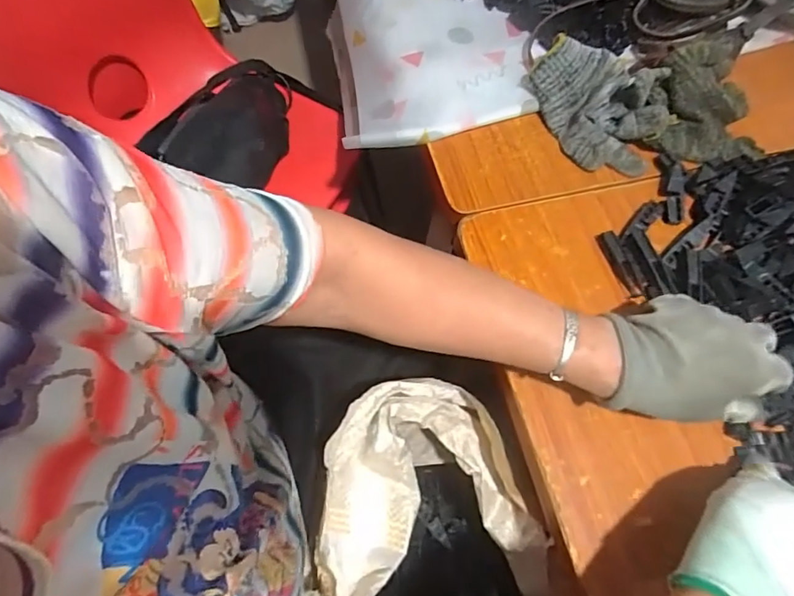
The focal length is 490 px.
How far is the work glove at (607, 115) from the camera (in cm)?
52.2
